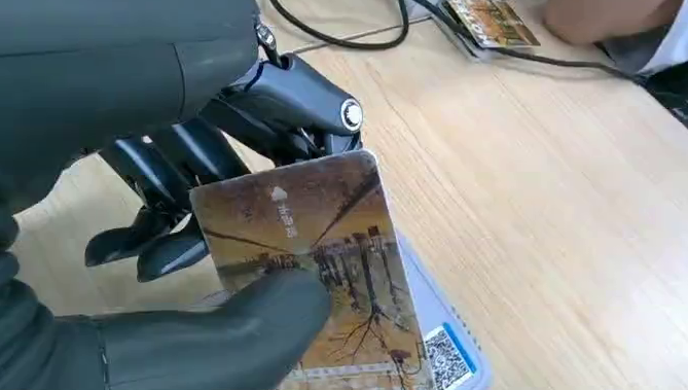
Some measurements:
nearer of the spot at pixel column 584, row 32 and the spot at pixel column 164, row 304: the spot at pixel column 164, row 304
the spot at pixel column 73, row 266 range from camera: 189 mm
depth to the spot at pixel column 396, row 193: 262 mm
the spot at pixel column 73, row 264 depth: 189 mm
greater camera distance (the spot at pixel column 392, row 175, the spot at pixel column 624, row 85): the spot at pixel column 624, row 85
dist the spot at pixel column 584, row 32 to the spot at pixel column 392, row 175: 251 mm
distance from the spot at pixel column 73, row 266 to the spot at pixel column 624, row 85: 452 mm
